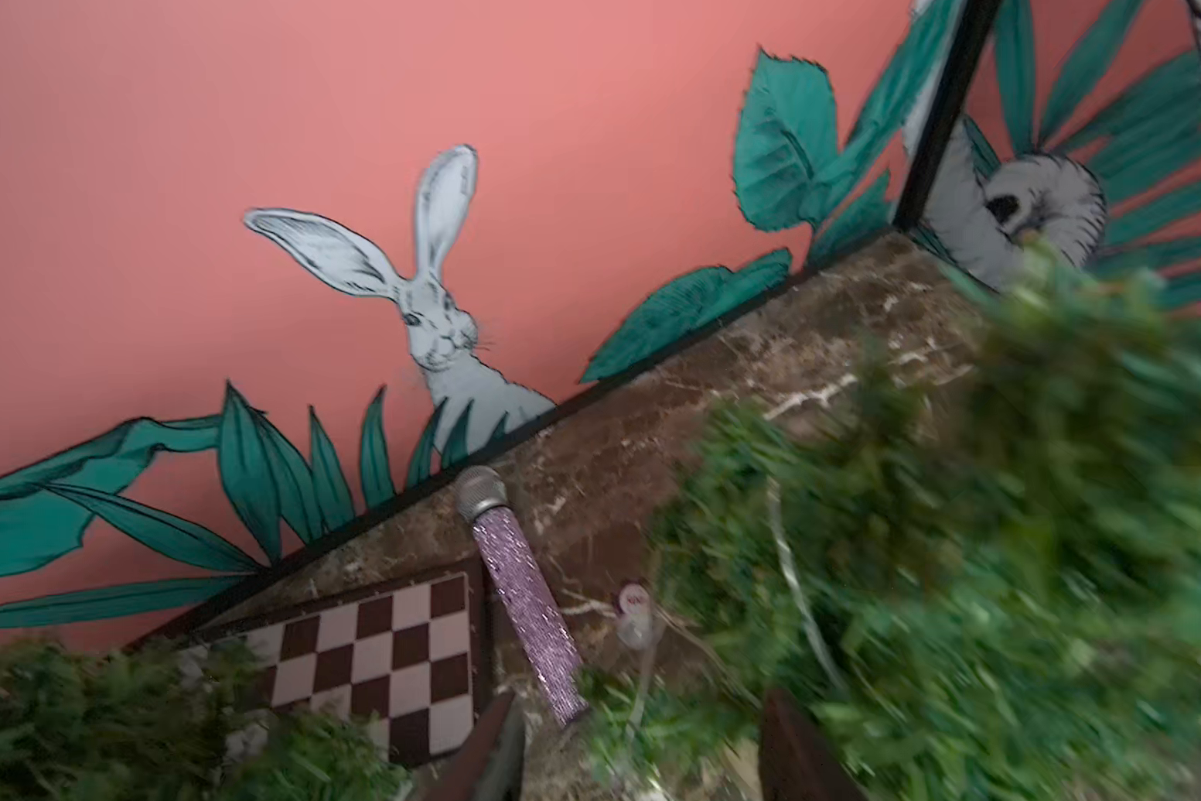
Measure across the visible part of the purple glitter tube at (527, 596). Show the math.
Real size ≈ 23.0 cm
Endpoints: (468, 469), (581, 712)
Apparent size = √((581 - 468)² + (712 - 469)²) = 268 px
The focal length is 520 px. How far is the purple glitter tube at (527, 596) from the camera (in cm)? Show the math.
Depth = focal length × real size / apparent size = 520 × 23.0 / 268 = 44.6 cm
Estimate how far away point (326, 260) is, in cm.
40.0
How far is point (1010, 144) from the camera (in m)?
0.636
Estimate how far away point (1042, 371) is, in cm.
9.4
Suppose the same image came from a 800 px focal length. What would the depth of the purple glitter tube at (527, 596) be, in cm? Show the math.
Depth = focal length × real size / apparent size = 800 × 23.0 / 268 = 68.7 cm
